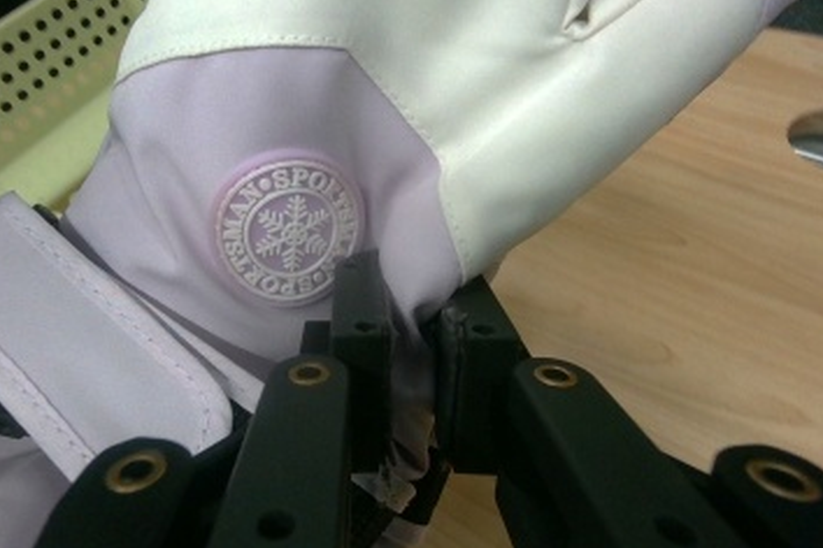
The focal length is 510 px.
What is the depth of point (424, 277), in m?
0.088
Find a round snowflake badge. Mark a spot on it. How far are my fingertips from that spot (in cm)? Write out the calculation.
Where the fingertips would meet: pixel (392, 303), depth ≈ 11.2 cm
Round snowflake badge: pixel (289, 231), depth ≈ 8.4 cm
Ahead = object depth - fingertip depth = 8.4 - 11.2 = -2.8 cm
Right of the fingertips ≈ -1.9 cm
Down from the fingertips ≈ -1.4 cm
Distance = sqrt(ahead^2 + right^2 + down^2) = sqrt((-2.8)^2 + (-1.9)^2 + (-1.4)^2) = 3.7 cm
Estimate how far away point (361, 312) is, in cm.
7.8
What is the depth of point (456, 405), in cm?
7.9
